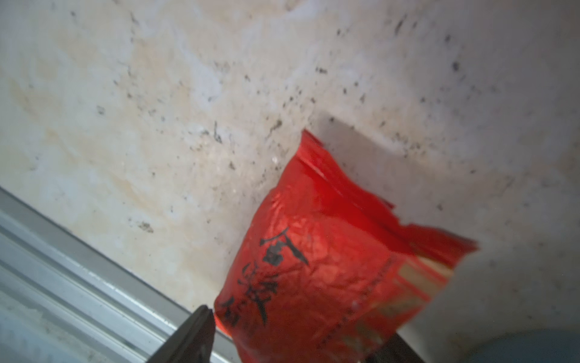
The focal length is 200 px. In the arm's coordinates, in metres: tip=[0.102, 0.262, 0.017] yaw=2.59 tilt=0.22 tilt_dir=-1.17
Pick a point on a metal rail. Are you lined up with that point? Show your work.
Metal rail: pixel (78, 267)
Going straight down, the gripper lands at: (289, 297)
Error right in the picture ≈ -0.126 m
Error up in the picture ≈ 0.002 m
Picture right, in the arm's axes = (cos(yaw), sin(yaw)) = (cos(2.59), sin(2.59)) = (-0.852, 0.524)
Picture up, in the arm's axes = (-sin(yaw), cos(yaw)) = (-0.524, -0.852)
Move = error right × picture right + error up × picture up = -0.126 × (-0.852, 0.524) + 0.002 × (-0.524, -0.852) = (0.106, -0.068) m
Target = tip + move = (0.102, 0.262) + (0.106, -0.068) = (0.208, 0.194) m
Length of the move = √(0.106² + (-0.068)²) = 0.126 m
Lined up (within 0.02 m)? 0.126 ≥ 0.02, so no
